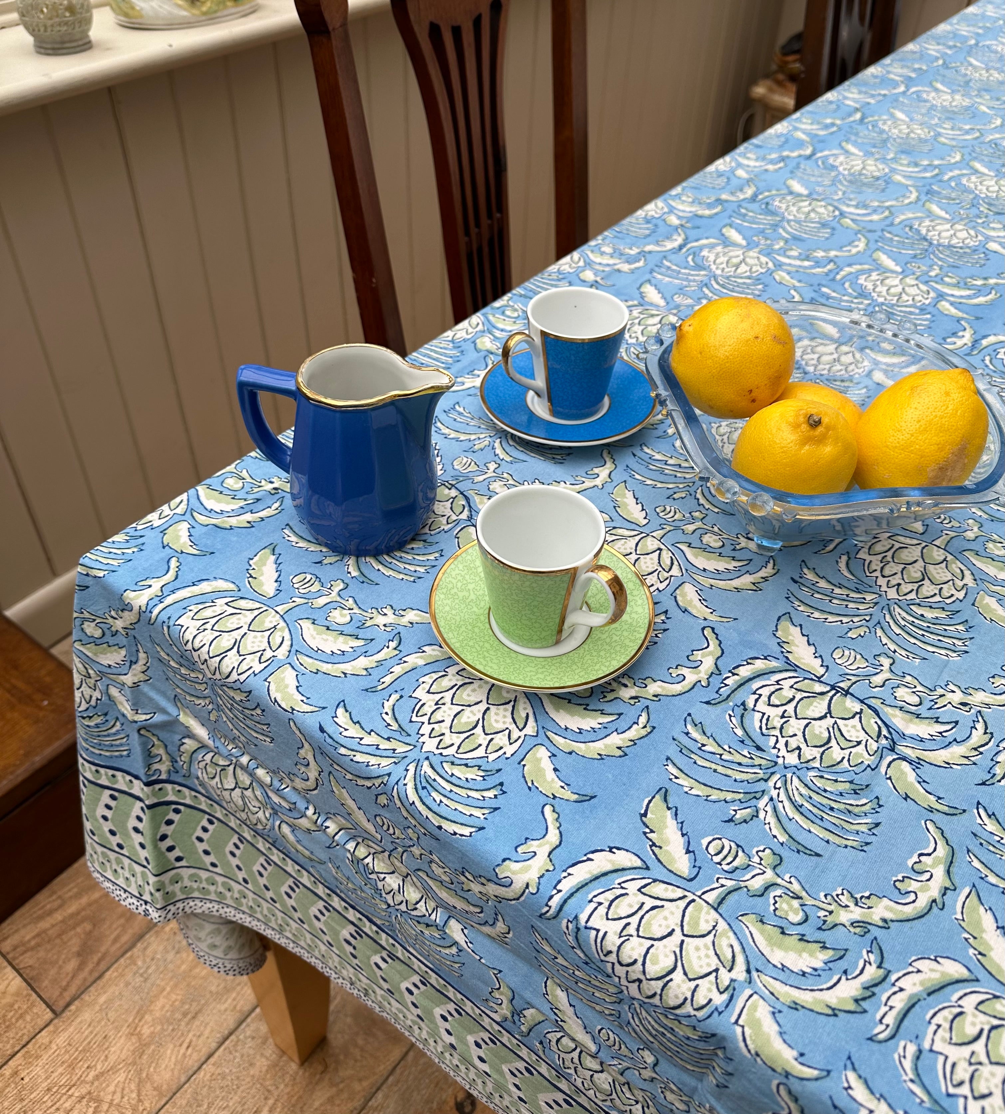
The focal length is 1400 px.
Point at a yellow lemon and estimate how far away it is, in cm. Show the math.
Position in the image: (921, 431)
Edge pixels: (855, 477), (978, 395)
Apparent span = √((978 − 855)² + (477 − 395)²) = 148 px
Actual span ≈ 8.3 cm
Distance = focal length × actual span ÷ apparent span = 1400 × 8.3 ÷ 148 = 78.5 cm
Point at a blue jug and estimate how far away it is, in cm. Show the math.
Position in the image: (353, 442)
Edge pixels: (315, 356), (398, 547)
Apparent span = √((398 − 315)² + (547 − 356)²) = 208 px
Actual span ≈ 11.9 cm
Distance = focal length × actual span ÷ apparent span = 1400 × 11.9 ÷ 208 = 80.1 cm
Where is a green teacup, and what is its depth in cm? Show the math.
Position in the image: (545, 568)
Edge pixels: (529, 486), (561, 653)
Apparent span = √((561 − 529)² + (653 − 486)²) = 170 px
Actual span ≈ 9.1 cm
Distance = focal length × actual span ÷ apparent span = 1400 × 9.1 ÷ 170 = 74.9 cm
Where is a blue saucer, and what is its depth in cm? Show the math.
Position in the image: (551, 432)
Edge pixels: (481, 401), (655, 410)
Apparent span = √((655 − 481)² + (410 − 401)²) = 174 px
Actual span ≈ 11.5 cm
Distance = focal length × actual span ÷ apparent span = 1400 × 11.5 ÷ 174 = 92.5 cm
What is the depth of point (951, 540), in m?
0.852
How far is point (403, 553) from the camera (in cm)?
82.9
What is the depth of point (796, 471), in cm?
77.5
